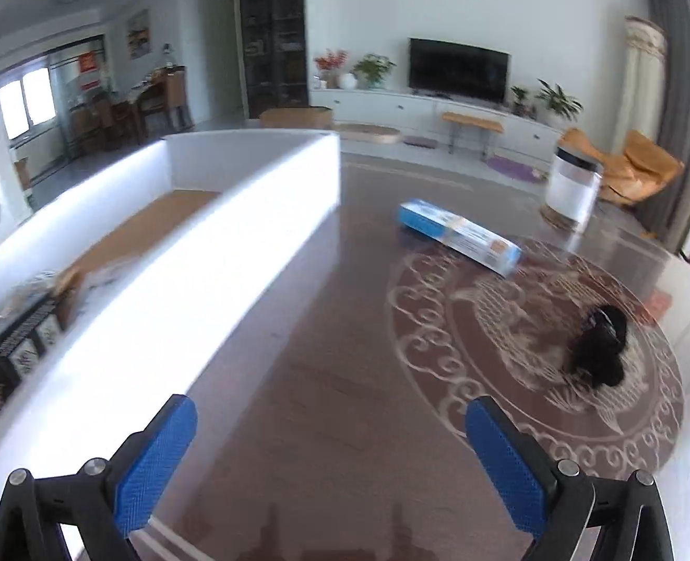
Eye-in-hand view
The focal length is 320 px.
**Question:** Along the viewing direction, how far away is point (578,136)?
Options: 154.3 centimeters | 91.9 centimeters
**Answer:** 154.3 centimeters

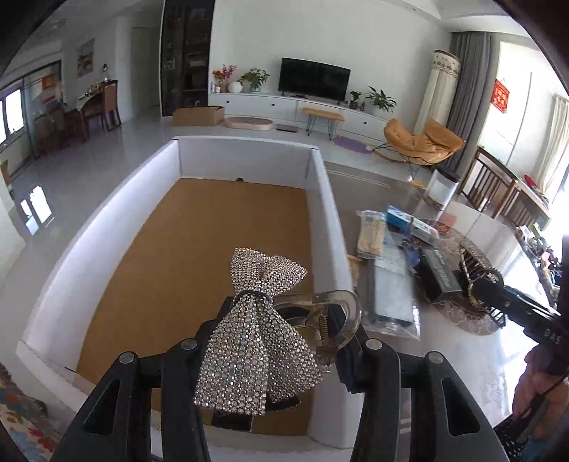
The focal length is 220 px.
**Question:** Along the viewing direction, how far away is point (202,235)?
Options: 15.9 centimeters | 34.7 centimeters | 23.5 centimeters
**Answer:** 34.7 centimeters

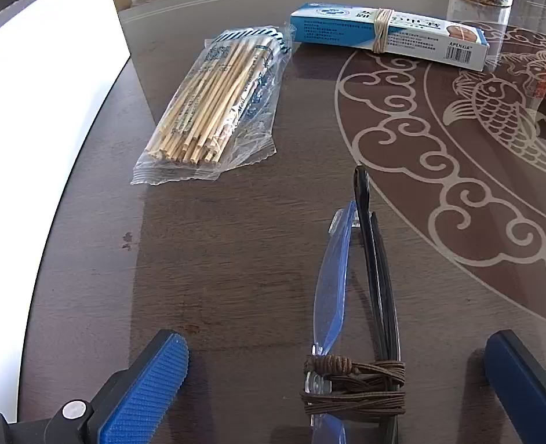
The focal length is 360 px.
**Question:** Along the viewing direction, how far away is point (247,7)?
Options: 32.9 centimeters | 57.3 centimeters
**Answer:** 32.9 centimeters

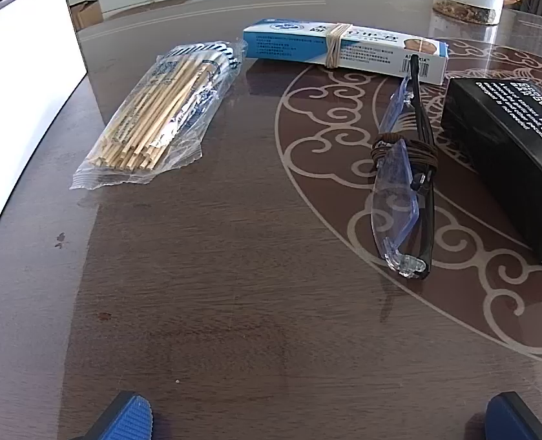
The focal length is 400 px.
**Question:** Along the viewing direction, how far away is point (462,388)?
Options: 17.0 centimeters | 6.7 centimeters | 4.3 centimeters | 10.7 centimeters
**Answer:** 10.7 centimeters

